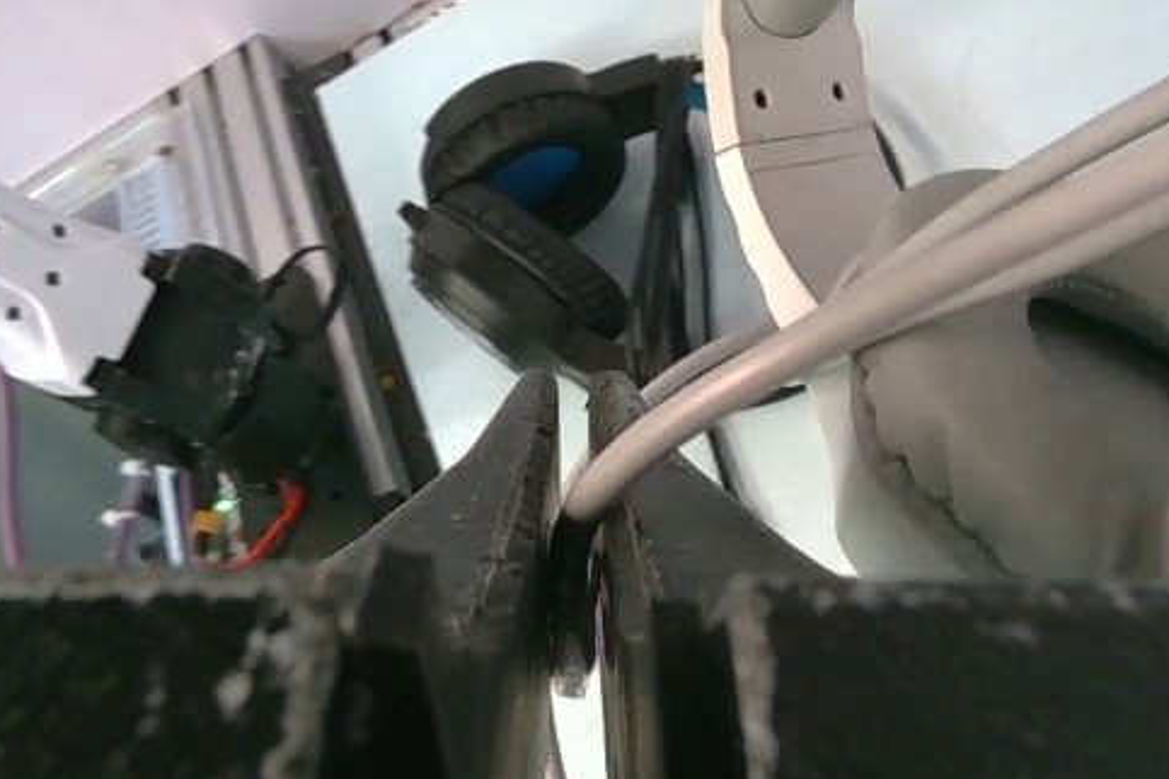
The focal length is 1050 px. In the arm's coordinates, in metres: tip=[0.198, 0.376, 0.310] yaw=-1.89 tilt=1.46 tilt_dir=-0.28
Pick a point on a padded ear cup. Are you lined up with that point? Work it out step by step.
Padded ear cup: pixel (1020, 417)
Spot straight below the gripper: (878, 720)
Gap right in the picture ≈ 0.058 m
Gap up in the picture ≈ -0.007 m (measured parallel to the ground, though from here the point appears above the landing spot)
Picture right, in the arm's axes = (cos(yaw), sin(yaw)) = (cos(-1.89), sin(-1.89)) = (-0.314, -0.949)
Picture up, in the arm's axes = (-sin(yaw), cos(yaw)) = (0.949, -0.314)
Move = gap right × picture right + gap up × picture up = 0.058 × (-0.314, -0.949) + (-0.007) × (0.949, -0.314) = (-0.025, -0.053) m
New position = tip + move = (0.198, 0.376) + (-0.025, -0.053) = (0.173, 0.323) m
Distance to move = √((-0.025)² + (-0.053)²) = 0.059 m
Lined up (within 0.02 m)? 0.059 ≥ 0.02, so no
